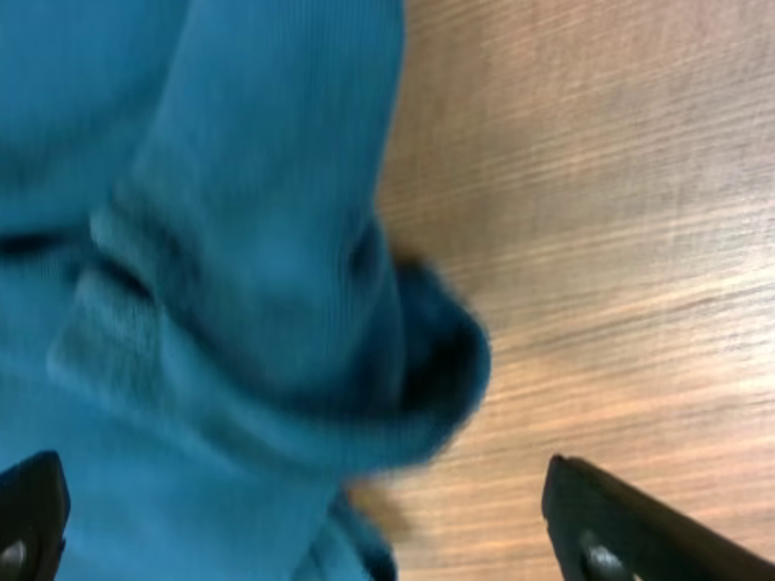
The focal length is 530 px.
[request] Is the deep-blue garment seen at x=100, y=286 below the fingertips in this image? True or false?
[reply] false
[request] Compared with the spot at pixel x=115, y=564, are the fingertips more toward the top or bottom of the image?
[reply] top
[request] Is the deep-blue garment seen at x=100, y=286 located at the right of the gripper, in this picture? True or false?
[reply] false
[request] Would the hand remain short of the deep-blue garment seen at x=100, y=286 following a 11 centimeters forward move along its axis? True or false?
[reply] false
